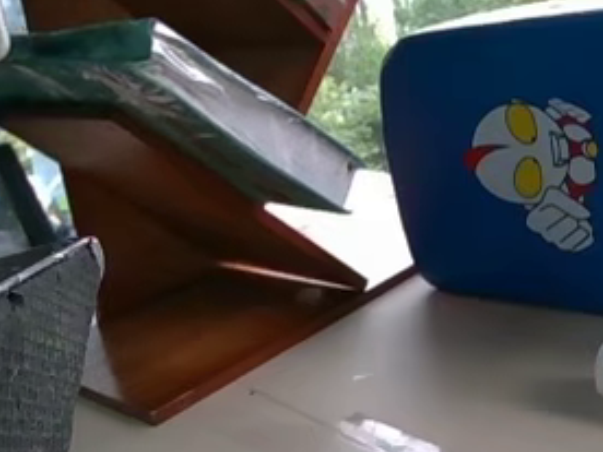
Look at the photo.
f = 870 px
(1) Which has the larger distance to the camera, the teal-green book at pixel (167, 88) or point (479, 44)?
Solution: Point (479, 44)
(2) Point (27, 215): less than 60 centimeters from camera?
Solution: No
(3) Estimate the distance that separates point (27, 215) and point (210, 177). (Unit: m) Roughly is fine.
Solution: 0.73 meters
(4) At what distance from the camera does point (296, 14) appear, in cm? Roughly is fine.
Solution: 47 centimeters
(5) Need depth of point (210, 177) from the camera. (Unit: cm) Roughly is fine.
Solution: 47 centimeters
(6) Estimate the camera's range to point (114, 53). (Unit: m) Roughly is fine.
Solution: 0.37 meters
